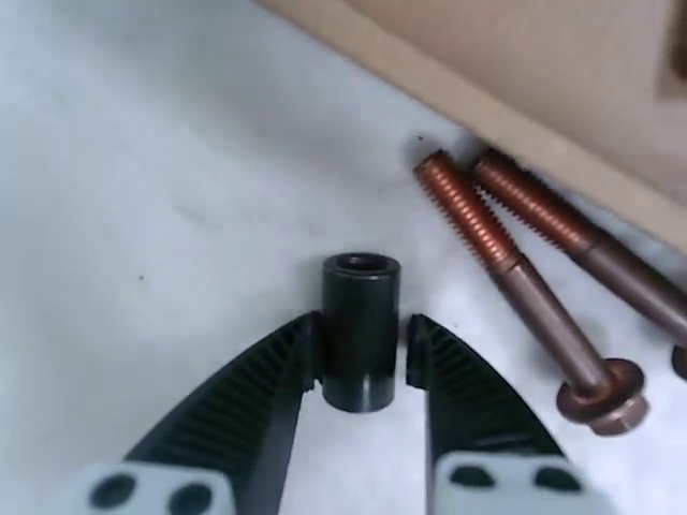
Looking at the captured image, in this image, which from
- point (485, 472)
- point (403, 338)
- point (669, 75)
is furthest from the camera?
point (403, 338)

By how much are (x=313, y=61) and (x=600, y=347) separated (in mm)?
99

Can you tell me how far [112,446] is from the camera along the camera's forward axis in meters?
0.145

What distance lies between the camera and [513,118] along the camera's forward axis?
71mm

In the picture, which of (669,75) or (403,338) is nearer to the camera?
(669,75)

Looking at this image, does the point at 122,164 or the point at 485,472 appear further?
the point at 122,164

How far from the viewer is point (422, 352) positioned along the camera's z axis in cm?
11.2

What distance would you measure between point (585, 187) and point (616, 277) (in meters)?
0.044

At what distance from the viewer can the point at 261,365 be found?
10.5 centimetres

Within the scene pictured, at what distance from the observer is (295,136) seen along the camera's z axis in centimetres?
11.3

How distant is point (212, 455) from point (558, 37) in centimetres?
10.7

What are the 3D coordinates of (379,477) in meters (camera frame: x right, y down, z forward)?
(0.007, 0.063, 0.140)

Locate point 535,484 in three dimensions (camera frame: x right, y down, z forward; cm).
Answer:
(2.7, 3.4, 7.3)

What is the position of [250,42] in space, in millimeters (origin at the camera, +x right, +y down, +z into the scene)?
(-23, -47, 106)

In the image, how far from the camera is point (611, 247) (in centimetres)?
10.6

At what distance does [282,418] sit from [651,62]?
109mm

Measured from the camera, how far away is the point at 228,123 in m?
0.113

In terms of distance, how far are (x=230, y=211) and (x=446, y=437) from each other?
0.073 meters

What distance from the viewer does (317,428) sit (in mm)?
137

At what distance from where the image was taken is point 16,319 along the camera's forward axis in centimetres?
13.2

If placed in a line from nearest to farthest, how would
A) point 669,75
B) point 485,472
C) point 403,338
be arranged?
point 485,472
point 669,75
point 403,338

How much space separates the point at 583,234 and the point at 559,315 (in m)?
0.020

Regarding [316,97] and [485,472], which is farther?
[316,97]
